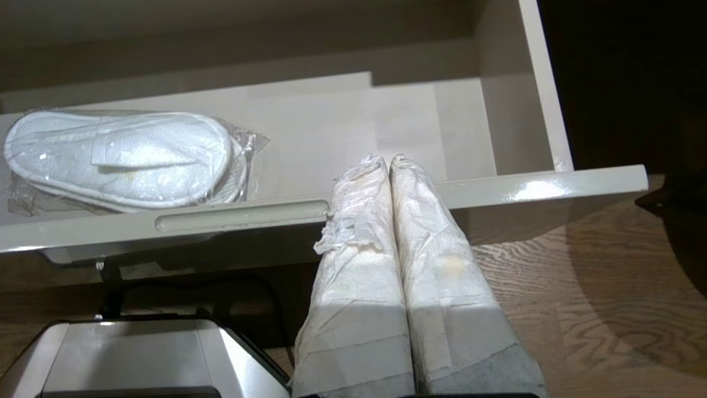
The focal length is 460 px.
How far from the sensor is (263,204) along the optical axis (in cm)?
30.5

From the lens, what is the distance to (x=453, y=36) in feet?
1.767

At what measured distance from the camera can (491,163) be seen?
1.614 feet

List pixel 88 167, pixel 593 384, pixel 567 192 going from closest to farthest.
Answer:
pixel 567 192, pixel 88 167, pixel 593 384

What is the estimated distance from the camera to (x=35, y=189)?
52.9cm

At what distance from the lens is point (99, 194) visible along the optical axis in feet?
1.632

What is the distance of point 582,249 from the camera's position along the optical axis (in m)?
0.839

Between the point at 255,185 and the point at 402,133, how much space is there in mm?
174

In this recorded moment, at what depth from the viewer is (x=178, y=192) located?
0.479 metres

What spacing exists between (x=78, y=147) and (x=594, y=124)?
0.854m

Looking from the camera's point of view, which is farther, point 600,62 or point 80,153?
point 600,62

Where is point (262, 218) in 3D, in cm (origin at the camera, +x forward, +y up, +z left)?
(30.3, -1.3, 6.0)

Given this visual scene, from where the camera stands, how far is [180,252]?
1.145ft

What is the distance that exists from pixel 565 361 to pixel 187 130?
71.9cm

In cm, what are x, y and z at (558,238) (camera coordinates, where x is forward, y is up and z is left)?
(85.1, -7.2, -37.5)

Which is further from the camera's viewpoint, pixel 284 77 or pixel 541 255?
pixel 541 255

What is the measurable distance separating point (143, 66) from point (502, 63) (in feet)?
1.378

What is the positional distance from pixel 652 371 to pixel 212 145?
82.0 cm

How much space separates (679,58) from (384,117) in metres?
0.742

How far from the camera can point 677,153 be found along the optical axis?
877 mm

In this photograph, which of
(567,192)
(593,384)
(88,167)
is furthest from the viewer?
(593,384)

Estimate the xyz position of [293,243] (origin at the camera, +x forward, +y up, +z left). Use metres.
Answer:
(0.360, -0.035, 0.047)

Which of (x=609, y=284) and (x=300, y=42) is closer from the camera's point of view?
(x=300, y=42)
